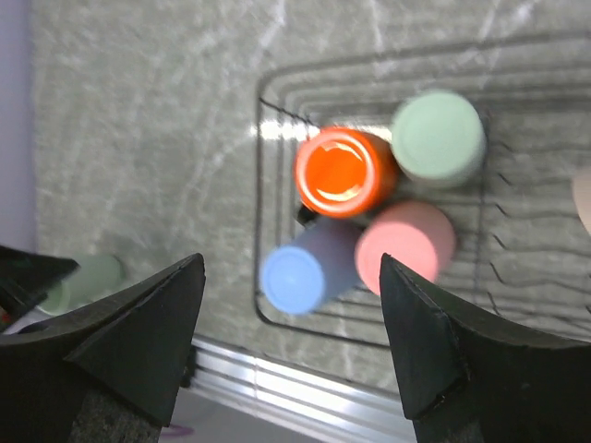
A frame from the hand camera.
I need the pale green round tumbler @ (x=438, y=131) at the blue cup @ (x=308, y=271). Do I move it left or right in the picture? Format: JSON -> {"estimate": "left"}
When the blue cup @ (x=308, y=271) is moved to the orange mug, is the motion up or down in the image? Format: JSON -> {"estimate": "up"}
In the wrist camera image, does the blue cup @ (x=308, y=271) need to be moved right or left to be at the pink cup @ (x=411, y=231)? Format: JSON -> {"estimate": "right"}
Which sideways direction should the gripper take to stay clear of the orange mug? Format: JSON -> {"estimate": "left"}
